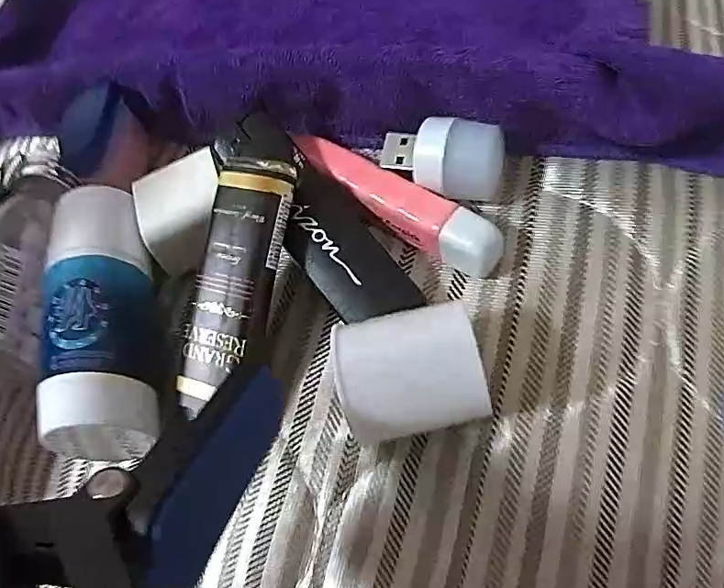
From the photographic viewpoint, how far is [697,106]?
4.86 inches

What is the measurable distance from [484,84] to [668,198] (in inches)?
2.52

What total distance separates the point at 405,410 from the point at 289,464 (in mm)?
41

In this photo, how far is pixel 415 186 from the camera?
6.03 inches

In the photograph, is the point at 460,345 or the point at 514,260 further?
the point at 514,260

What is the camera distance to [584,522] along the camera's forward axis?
0.385 feet

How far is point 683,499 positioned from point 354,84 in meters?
0.140

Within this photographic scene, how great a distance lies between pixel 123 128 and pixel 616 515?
19.5cm

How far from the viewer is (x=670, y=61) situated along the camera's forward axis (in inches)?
4.67

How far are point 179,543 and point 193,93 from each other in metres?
0.147

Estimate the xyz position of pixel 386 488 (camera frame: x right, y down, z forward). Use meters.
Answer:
(0.004, 0.048, 0.134)

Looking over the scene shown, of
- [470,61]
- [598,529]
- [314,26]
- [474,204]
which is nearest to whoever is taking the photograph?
[598,529]

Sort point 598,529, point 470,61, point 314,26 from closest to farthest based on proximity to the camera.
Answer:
point 598,529, point 470,61, point 314,26

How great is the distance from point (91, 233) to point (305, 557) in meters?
0.105

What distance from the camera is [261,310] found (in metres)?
0.144

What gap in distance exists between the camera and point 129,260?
156 mm

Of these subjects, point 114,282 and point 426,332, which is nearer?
point 426,332

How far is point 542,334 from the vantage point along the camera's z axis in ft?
0.459

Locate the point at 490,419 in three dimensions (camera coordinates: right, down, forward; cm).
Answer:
(3.0, 3.1, 13.5)

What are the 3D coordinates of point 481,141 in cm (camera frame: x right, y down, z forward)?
(3.2, -4.1, 14.6)

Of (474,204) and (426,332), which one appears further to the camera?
(474,204)

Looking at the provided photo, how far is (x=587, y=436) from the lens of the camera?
4.95 inches

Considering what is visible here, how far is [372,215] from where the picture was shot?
0.530 ft
